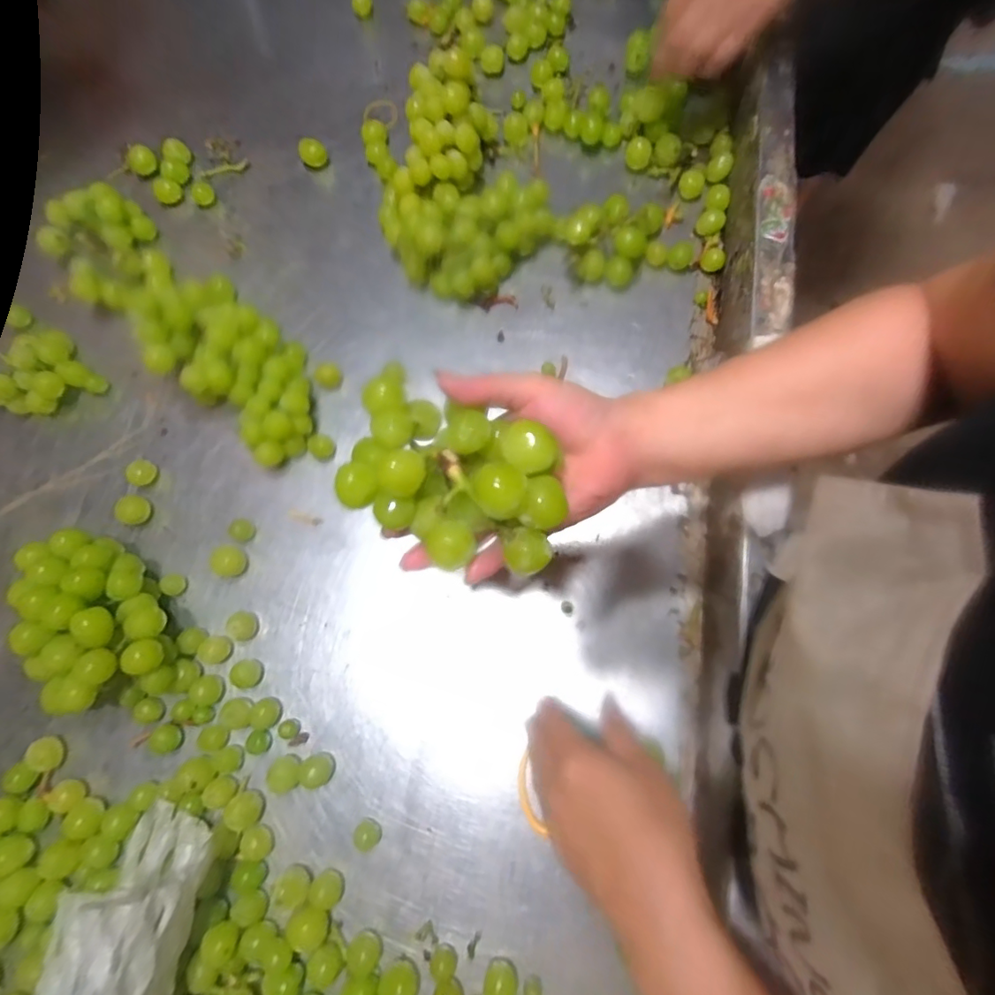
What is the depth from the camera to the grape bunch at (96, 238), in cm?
56.7
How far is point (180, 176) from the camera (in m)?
0.59
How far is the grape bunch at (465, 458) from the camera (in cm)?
27.3
